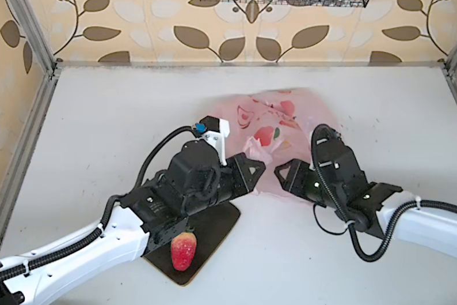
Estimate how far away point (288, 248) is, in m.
0.893
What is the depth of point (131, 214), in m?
0.574
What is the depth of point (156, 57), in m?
1.259
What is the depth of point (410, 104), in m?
1.143
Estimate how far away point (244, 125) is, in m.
0.988
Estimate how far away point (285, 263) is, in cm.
87.1
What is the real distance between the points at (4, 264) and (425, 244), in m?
0.527
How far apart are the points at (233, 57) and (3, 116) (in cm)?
63.4
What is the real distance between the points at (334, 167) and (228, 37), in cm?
61.8
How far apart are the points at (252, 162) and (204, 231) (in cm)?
22.7
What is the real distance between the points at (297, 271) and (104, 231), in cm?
48.7
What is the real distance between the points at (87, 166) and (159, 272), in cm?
32.5
